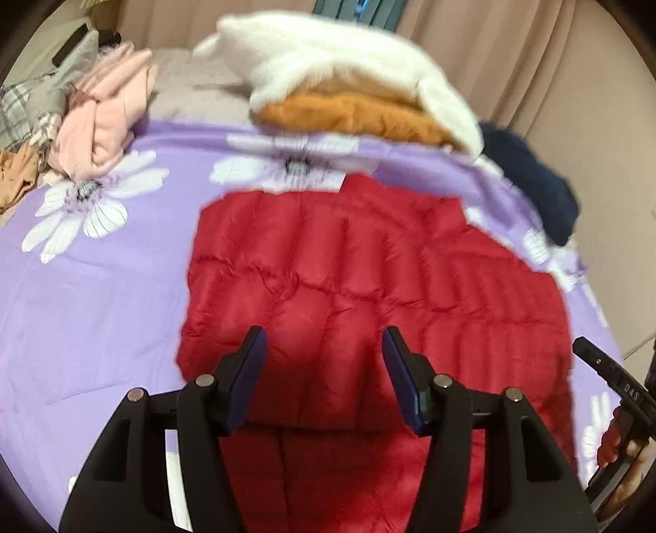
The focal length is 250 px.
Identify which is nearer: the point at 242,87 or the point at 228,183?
the point at 228,183

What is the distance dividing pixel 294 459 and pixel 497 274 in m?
0.327

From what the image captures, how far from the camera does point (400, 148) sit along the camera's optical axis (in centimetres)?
36.5

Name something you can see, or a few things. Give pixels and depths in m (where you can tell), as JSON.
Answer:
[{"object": "purple flowered bedsheet", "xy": [103, 295]}, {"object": "white fleece", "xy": [349, 70], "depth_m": 0.303}, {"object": "red quilted puffer jacket", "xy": [369, 279]}, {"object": "orange garment", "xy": [353, 119], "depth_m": 0.333}, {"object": "dark navy garment", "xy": [541, 185]}]

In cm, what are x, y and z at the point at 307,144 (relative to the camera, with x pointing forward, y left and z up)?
(34.9, 3.3, 19.0)

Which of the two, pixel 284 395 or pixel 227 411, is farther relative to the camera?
pixel 284 395

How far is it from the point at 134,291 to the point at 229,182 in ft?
0.641

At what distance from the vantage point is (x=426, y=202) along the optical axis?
13.45 inches

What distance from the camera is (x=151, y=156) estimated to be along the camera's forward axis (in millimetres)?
322

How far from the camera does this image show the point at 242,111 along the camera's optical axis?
13.63 inches

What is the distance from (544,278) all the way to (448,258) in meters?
0.222

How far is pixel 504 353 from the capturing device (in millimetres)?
211

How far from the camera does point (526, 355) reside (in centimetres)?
21.3

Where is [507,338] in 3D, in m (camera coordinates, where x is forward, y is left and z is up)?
(0.224, -0.200, -0.078)

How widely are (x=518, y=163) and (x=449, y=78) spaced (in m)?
0.709

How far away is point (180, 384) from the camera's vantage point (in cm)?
16.1

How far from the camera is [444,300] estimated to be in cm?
22.9

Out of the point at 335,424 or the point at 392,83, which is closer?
the point at 335,424
